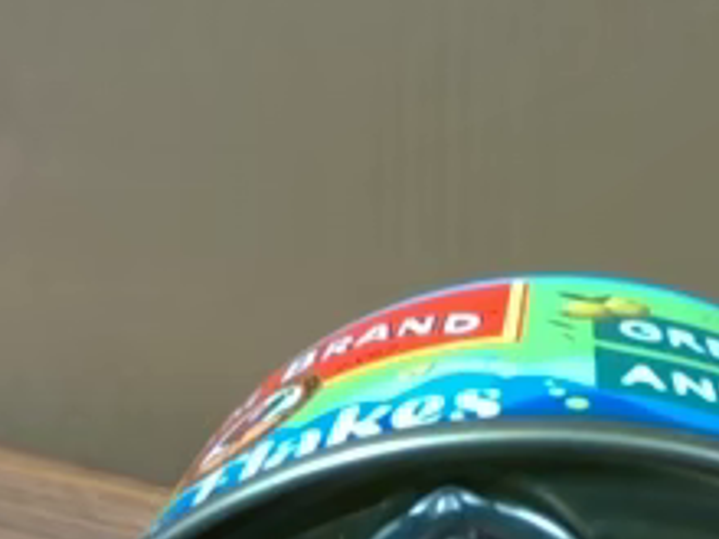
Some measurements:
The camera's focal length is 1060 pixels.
Between the point at x=511, y=220 and the point at x=596, y=511, the one closer to the camera is the point at x=596, y=511.
Looking at the point at x=485, y=57 and the point at x=66, y=243, the one further back is the point at x=66, y=243.
The point at x=269, y=530 is at a depth of 2.8 inches.
